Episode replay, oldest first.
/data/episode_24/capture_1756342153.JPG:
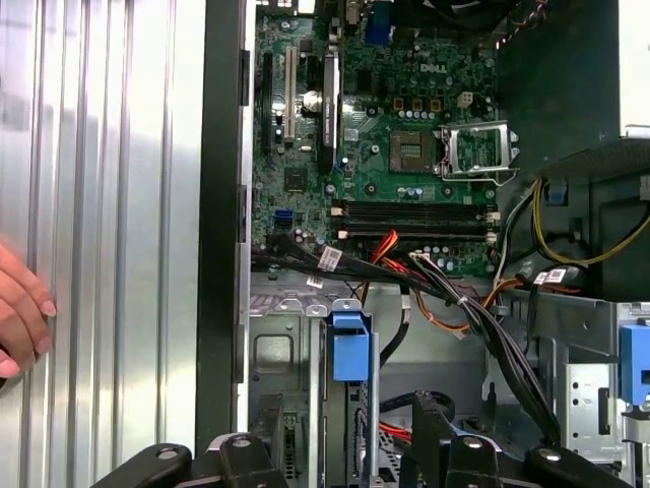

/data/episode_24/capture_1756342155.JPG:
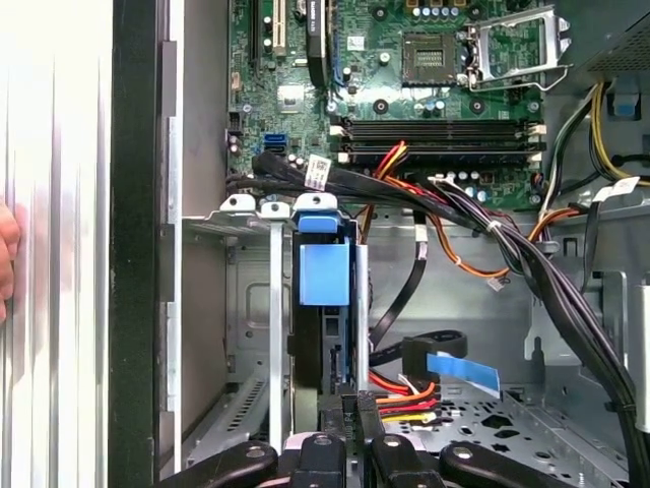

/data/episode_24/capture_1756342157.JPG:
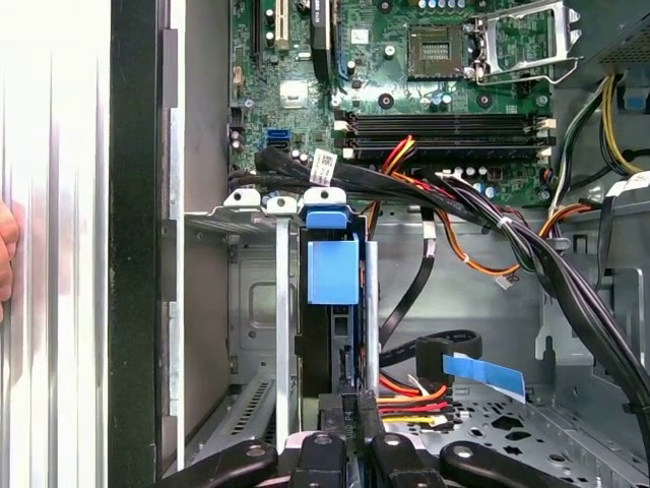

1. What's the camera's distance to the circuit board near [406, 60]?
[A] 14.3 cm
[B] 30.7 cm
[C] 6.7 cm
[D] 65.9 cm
B
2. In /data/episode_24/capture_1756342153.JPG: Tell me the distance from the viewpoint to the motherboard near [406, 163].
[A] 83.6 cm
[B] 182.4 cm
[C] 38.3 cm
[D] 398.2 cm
C
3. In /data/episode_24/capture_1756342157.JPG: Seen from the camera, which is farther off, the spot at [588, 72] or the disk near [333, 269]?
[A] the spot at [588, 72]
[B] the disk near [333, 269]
A
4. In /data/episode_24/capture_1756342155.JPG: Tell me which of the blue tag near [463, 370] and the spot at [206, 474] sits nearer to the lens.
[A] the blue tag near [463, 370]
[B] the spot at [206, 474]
B
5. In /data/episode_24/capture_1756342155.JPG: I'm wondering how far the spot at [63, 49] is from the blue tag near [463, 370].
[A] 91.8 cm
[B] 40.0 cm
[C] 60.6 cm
B
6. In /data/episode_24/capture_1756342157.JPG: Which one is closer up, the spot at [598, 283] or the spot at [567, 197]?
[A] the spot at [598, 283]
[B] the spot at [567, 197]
A
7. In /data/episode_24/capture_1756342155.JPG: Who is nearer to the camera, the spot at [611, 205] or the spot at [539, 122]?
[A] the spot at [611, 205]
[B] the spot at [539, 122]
A
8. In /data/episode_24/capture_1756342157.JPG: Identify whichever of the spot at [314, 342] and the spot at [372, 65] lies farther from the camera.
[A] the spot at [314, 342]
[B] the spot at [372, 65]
B
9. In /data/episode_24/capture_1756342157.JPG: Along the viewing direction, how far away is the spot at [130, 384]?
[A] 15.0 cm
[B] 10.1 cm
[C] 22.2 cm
A
